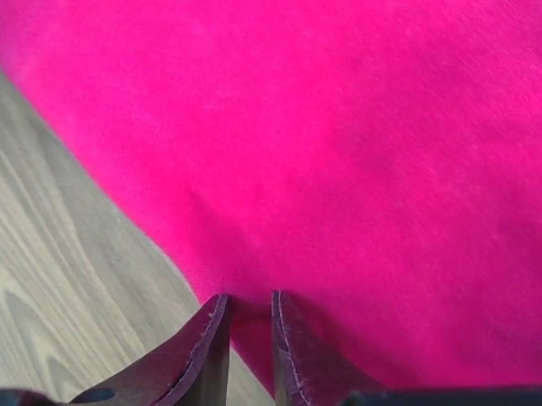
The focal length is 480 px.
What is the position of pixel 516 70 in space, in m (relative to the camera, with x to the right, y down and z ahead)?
(0.056, -0.030, 0.112)

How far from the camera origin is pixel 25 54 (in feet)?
0.515

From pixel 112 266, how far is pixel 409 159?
118 millimetres

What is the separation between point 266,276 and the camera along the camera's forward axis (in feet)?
0.465

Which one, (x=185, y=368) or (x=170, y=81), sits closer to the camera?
(x=185, y=368)

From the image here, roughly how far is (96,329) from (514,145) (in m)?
0.163

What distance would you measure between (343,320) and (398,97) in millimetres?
62

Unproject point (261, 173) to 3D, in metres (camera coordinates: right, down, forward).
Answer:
(-0.003, -0.008, 0.140)

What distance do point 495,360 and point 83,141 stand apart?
0.137m

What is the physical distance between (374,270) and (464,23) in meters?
0.065

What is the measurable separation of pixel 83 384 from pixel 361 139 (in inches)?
6.18

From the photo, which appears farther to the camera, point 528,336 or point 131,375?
point 528,336

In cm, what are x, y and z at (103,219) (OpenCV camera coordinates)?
(-6.4, 0.6, 18.0)

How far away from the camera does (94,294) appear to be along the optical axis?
18.7 cm

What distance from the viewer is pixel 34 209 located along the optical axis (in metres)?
0.194

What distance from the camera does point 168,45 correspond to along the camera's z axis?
145 millimetres

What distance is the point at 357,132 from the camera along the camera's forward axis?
0.128 meters

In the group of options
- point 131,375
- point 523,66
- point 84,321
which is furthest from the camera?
point 84,321

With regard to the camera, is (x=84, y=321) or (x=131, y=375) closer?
(x=131, y=375)

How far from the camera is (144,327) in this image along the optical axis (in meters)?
0.180

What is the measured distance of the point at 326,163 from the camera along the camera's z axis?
13.3 centimetres

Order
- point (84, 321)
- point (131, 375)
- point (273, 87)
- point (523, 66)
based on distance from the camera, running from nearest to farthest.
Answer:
point (131, 375) → point (523, 66) → point (273, 87) → point (84, 321)

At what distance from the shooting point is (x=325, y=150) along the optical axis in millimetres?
132
